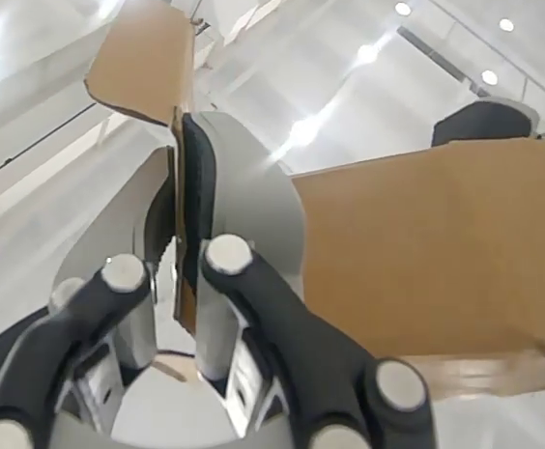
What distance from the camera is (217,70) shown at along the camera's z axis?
16.596 feet

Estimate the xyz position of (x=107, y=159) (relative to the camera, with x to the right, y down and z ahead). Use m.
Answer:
(-1.494, -0.605, 4.219)

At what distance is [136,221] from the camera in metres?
0.10

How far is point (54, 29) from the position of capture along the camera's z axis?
3871 mm

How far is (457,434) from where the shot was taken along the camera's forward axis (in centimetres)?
420.6

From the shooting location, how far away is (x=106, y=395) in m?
0.09

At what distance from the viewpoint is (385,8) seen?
20.007ft

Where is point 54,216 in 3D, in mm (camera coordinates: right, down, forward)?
(-1875, -43, 3909)

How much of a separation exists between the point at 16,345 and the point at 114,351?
0.058 ft

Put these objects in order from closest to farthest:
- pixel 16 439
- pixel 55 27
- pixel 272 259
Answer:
pixel 16 439 < pixel 272 259 < pixel 55 27

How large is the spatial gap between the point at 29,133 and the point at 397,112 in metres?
3.97

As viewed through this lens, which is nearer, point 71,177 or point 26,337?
point 26,337

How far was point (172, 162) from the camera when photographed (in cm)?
11.6

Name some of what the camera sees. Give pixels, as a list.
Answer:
- carton [451, 254]

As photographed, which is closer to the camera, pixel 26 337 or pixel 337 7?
pixel 26 337

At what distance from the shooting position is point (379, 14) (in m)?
6.03

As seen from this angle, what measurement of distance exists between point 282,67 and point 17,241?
3454mm

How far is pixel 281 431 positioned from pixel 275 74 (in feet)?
17.89
